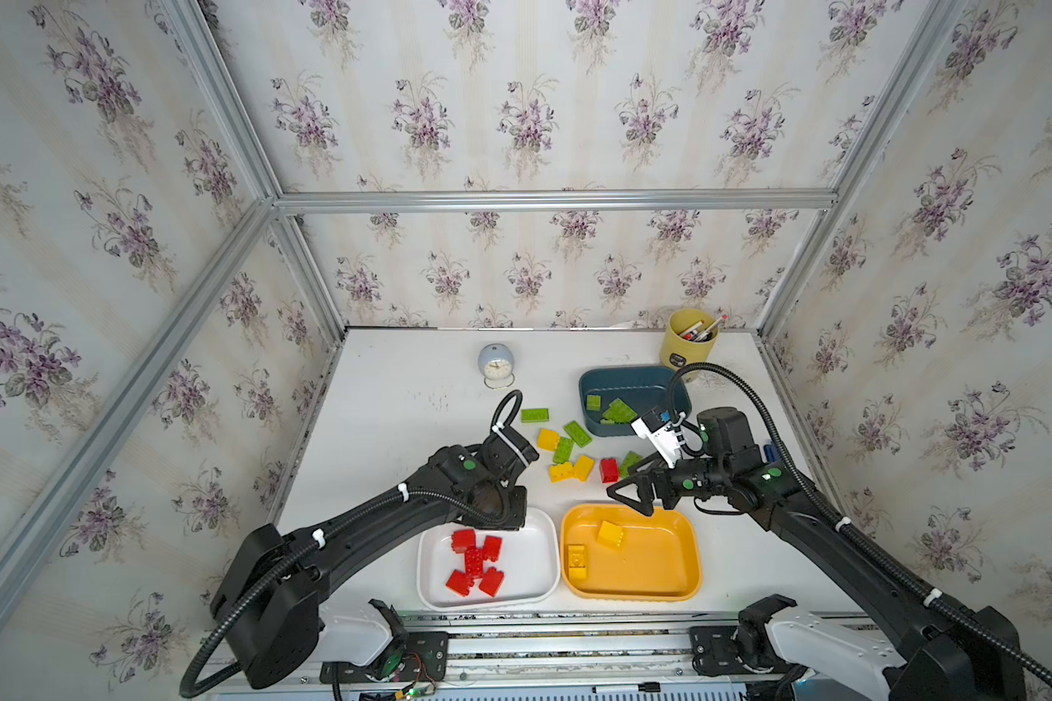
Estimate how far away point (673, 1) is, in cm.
77.7
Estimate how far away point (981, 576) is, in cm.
70.3
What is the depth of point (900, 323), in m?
0.856
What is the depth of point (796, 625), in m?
0.608
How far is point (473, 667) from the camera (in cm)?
73.6
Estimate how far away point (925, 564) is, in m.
0.798
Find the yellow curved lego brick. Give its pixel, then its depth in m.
(577, 550), 0.845 m
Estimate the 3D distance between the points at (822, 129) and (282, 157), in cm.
111.1
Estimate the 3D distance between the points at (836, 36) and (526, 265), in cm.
73.7
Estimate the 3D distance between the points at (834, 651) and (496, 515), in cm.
45.5
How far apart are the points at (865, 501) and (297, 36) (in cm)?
140.5
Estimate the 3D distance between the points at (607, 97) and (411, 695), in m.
1.105
